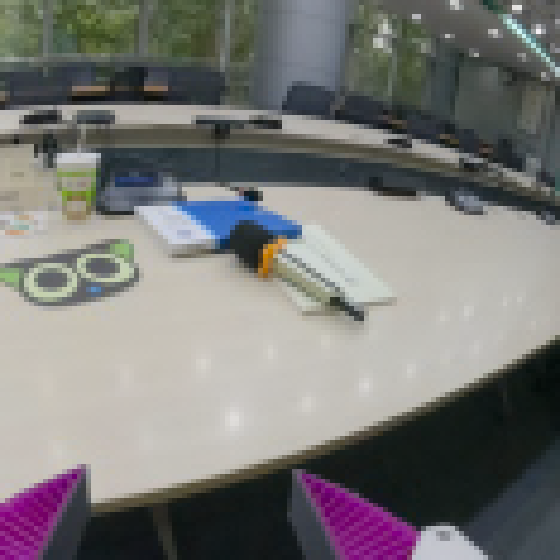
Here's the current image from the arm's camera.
distance from camera to the spot at <131, 485>? Roughly is fine.
0.3 meters
does the camera sit more than 0.9 meters from the spot at <212, 447>
Options: Yes | No
No
What's the distance between the spot at <212, 447> and the spot at <93, 31>?
Options: 5.7 meters | 3.4 meters
5.7 meters
How far is the spot at <423, 145> beyond the spot at <217, 198> as seen from the camera?
Options: 3.8 meters | 6.4 meters | 2.3 meters
2.3 meters
How much extra distance from the camera does the spot at <93, 31> have compared with the spot at <217, 155>?
Options: 2.1 meters | 3.3 meters
2.1 meters
How far does the spot at <303, 93> lie from the point of view of this shot?
Options: 0.4 meters | 1.8 meters | 3.7 meters | 0.9 meters
3.7 meters
